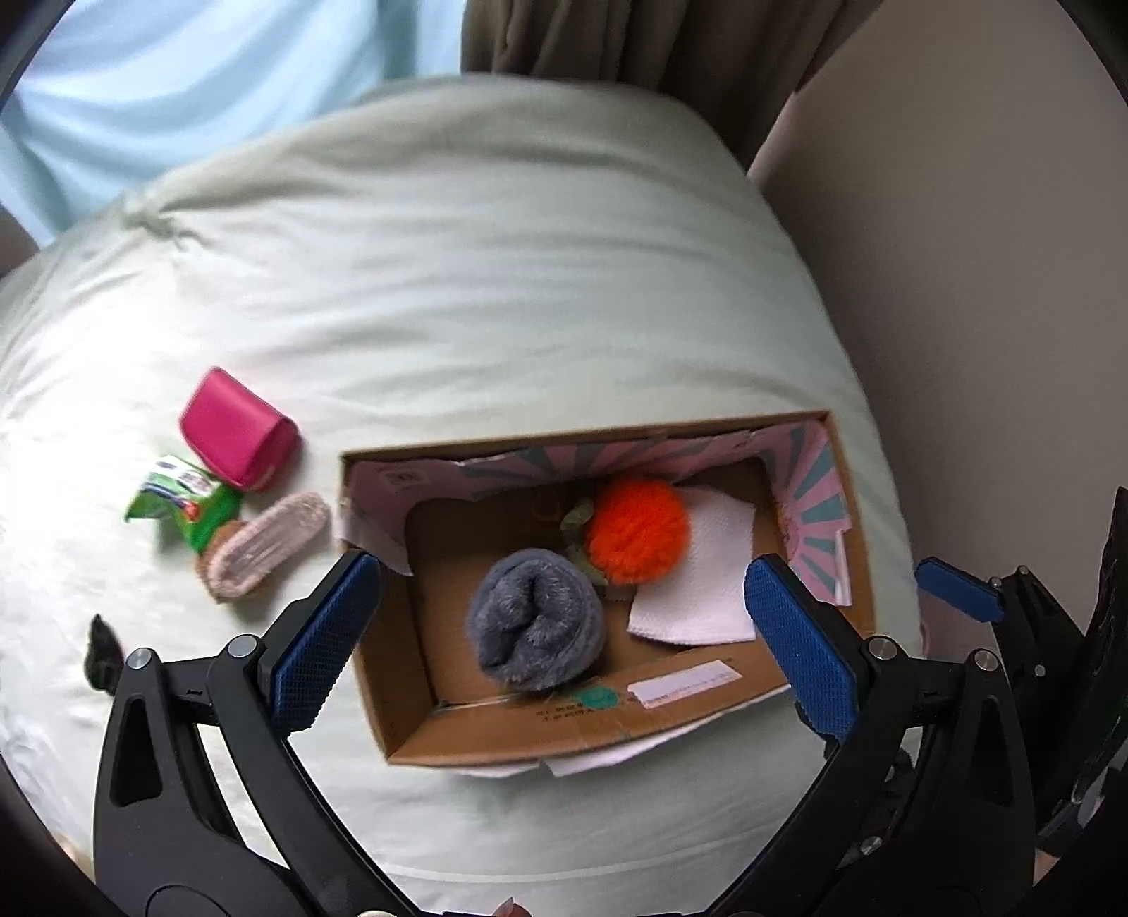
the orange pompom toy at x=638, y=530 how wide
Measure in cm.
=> Around 6.4 centimeters, I'd say.
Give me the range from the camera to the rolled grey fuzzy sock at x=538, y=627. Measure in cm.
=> That's 21.1 centimeters.
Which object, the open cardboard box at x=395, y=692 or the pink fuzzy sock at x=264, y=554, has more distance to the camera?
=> The pink fuzzy sock lies farther out.
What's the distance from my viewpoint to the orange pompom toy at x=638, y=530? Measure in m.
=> I'd say 0.243 meters.
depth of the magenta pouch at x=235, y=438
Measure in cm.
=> 24.7 centimeters or so.
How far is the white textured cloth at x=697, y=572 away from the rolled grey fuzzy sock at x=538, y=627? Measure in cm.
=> Roughly 12.4 centimeters in a straight line.
